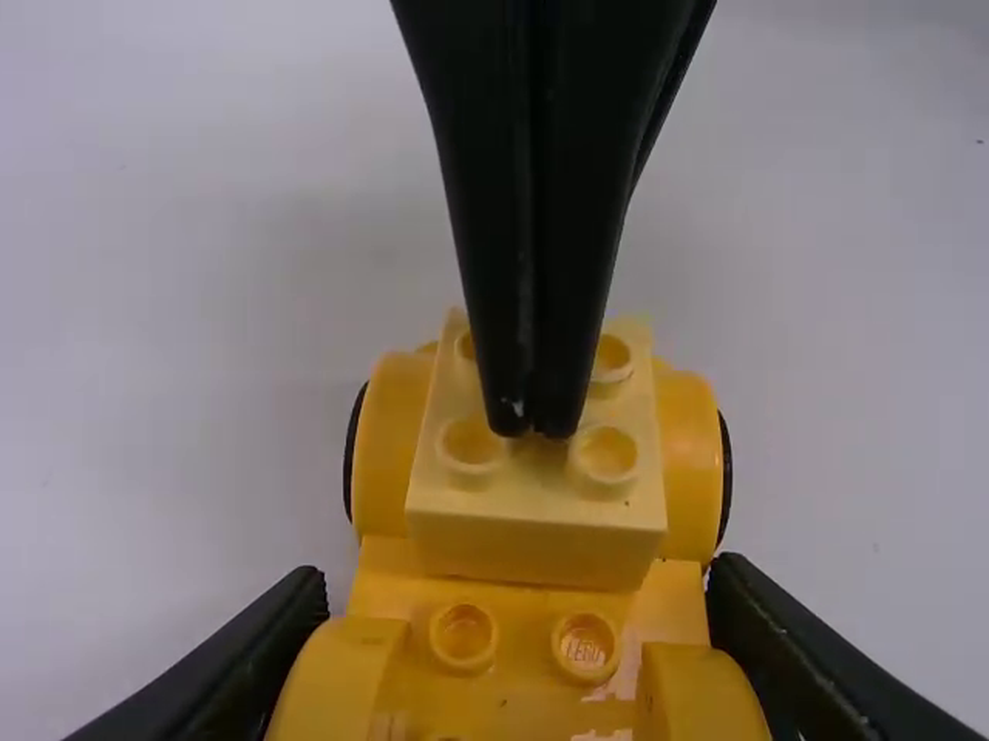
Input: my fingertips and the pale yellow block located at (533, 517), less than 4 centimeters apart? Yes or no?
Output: Yes.
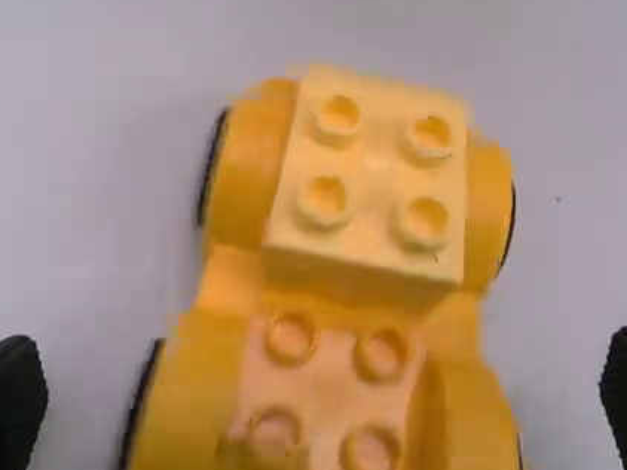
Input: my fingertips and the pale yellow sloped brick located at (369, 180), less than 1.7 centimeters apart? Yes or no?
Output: No.
